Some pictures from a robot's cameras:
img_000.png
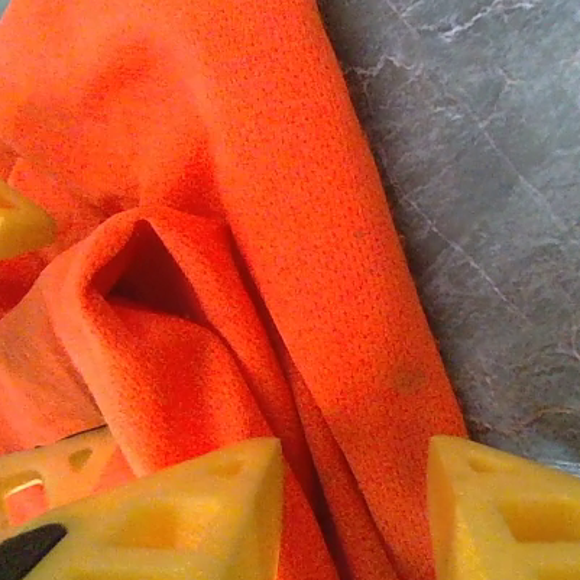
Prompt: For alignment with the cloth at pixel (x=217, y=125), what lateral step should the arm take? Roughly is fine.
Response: 1 in left or so.

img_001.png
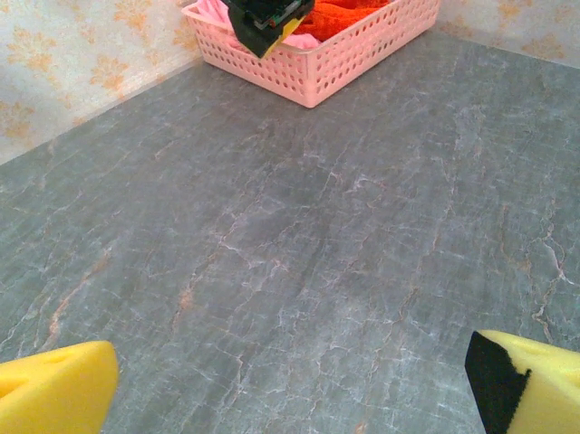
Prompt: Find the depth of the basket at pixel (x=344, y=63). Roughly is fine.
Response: I'd say 18 in.

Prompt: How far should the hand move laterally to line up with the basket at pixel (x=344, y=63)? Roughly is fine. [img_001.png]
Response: About 3 in right, I think.

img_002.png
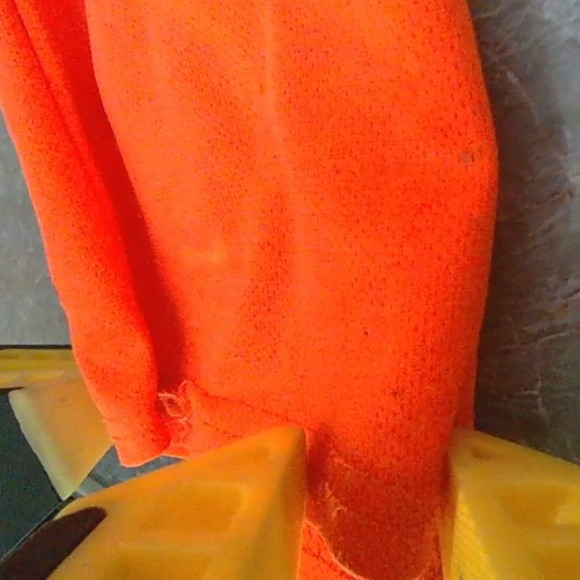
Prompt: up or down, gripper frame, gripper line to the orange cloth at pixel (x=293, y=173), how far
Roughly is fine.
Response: The orange cloth at pixel (x=293, y=173) is 2 in up.

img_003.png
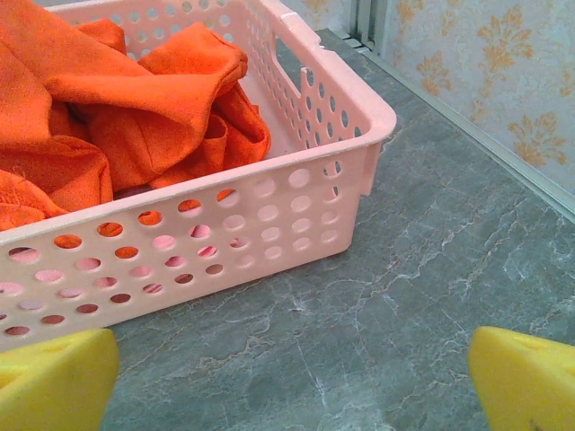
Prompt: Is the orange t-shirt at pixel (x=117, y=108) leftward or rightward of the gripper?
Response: Left for the orange t-shirt at pixel (x=117, y=108).

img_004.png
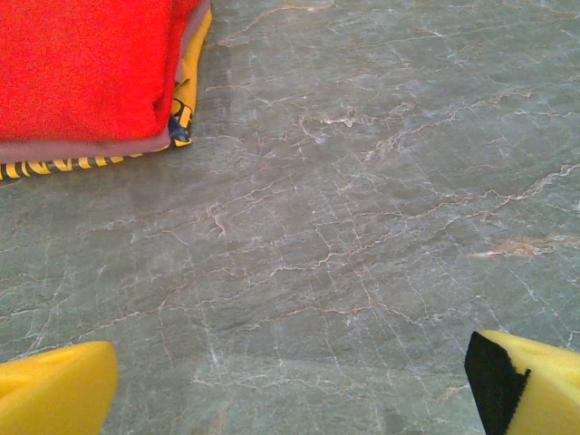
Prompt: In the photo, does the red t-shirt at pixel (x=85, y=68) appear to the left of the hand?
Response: yes

